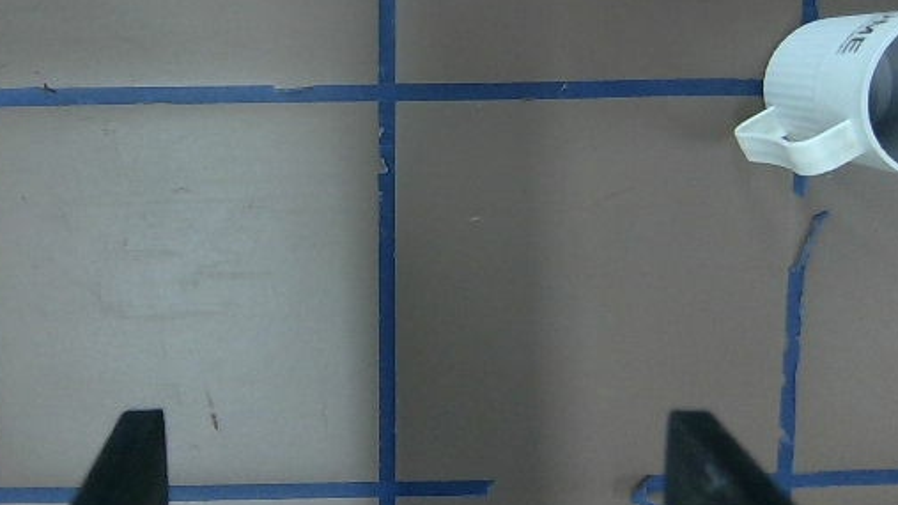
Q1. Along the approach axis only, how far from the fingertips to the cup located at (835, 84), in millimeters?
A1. about 244 mm

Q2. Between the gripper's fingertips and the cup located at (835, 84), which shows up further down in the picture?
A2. the gripper's fingertips

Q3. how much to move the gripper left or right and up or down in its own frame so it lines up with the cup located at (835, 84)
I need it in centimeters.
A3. 22.1 cm right and 5.6 cm up

